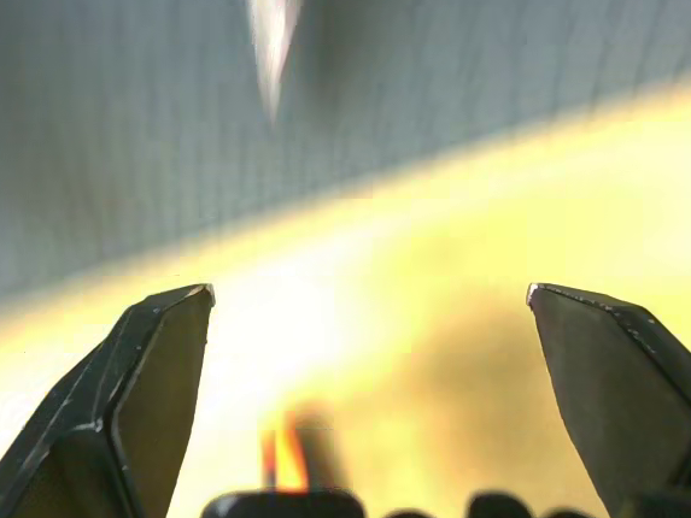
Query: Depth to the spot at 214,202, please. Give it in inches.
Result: Approx. 11.1 in
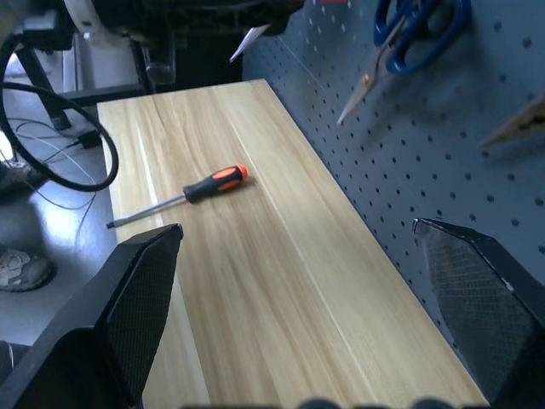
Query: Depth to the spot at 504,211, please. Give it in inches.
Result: Approx. 9.7 in
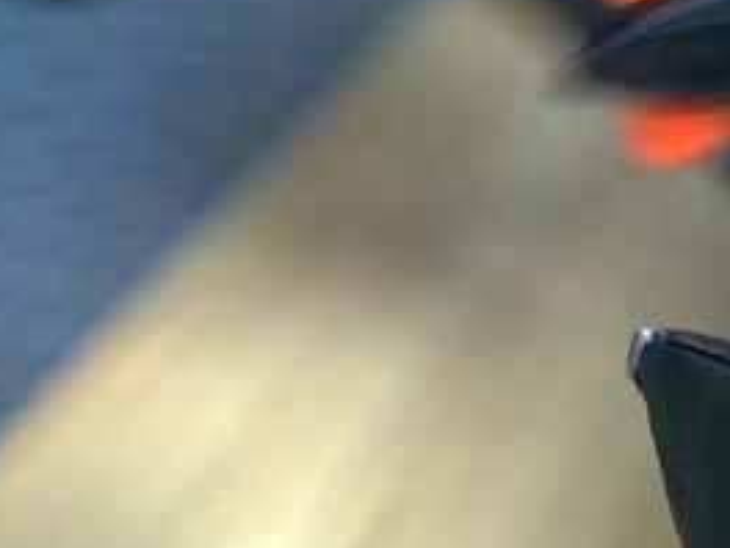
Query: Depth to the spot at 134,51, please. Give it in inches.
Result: Approx. 12.2 in
